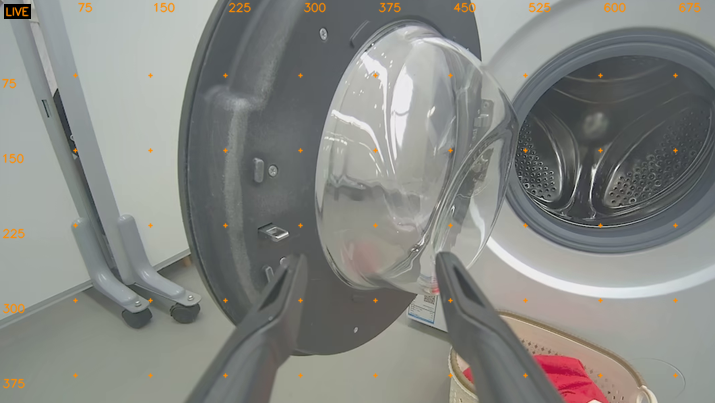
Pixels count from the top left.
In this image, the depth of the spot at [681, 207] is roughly 46.2 cm.
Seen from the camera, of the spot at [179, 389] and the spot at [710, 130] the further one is the spot at [179, 389].
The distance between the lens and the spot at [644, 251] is 49.8 cm.
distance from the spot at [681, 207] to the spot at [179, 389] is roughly 82.7 cm
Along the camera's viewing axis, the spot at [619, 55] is 46.2 cm out.
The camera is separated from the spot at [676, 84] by 43.7 cm.
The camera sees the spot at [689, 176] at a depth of 45.2 cm.
